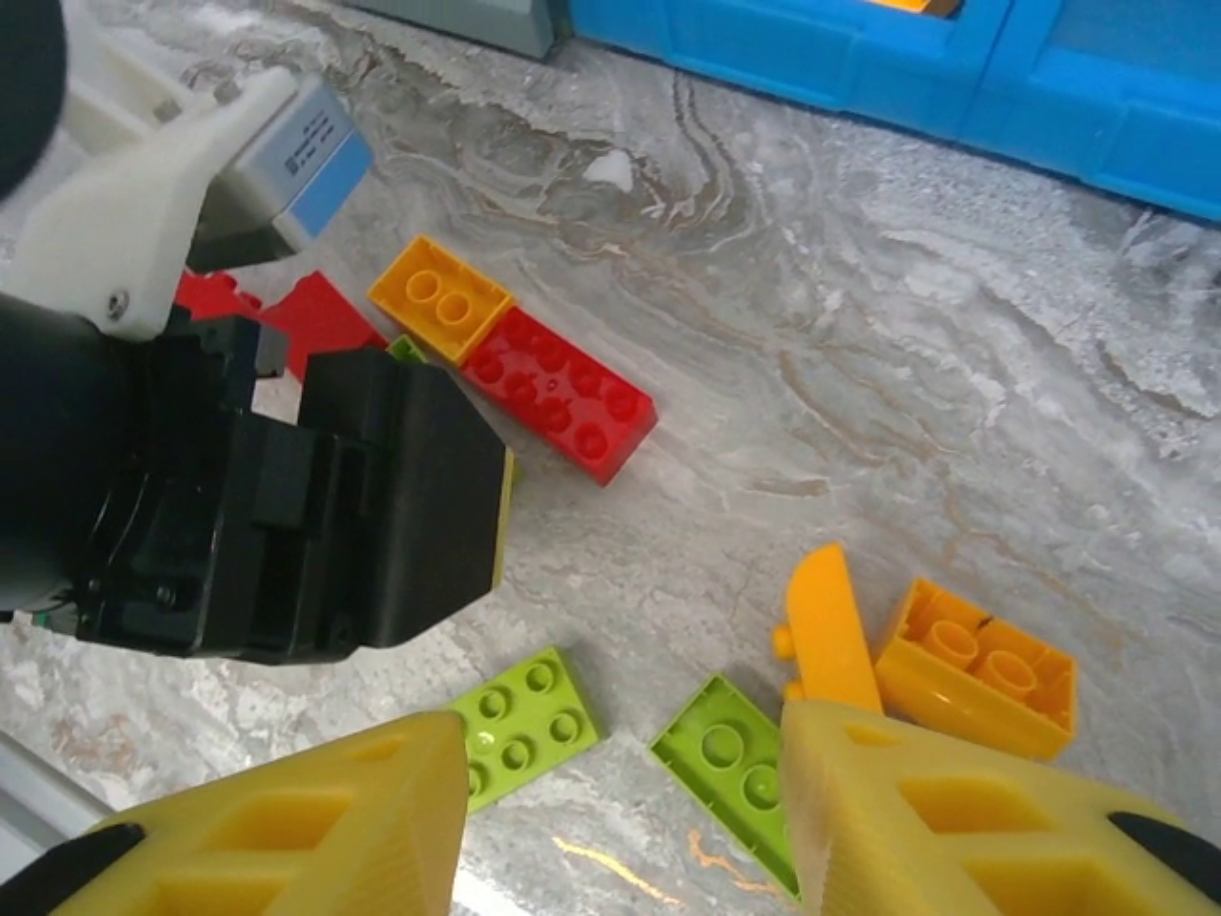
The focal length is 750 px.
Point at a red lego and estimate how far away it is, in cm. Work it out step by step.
Location: (558, 390)
Endpoints: (489, 334), (635, 448)
Size in pixels = sqrt((635 - 489)^2 + (448 - 334)^2) = 185 px
Real size: about 6.6 cm
Depth = focal length * real size / size in pixels = 750 * 6.6 / 185 = 26.8 cm
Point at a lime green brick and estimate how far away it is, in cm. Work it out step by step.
Location: (527, 720)
Endpoints: (486, 681), (538, 775)
Size in pixels = sqrt((538 - 486)^2 + (775 - 681)^2) = 107 px
Real size: about 3.1 cm
Depth = focal length * real size / size in pixels = 750 * 3.1 / 107 = 21.7 cm
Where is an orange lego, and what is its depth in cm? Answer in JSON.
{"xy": [956, 668], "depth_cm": 19.9}
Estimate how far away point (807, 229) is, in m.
0.277
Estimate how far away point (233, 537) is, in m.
0.123
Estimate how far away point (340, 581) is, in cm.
14.3
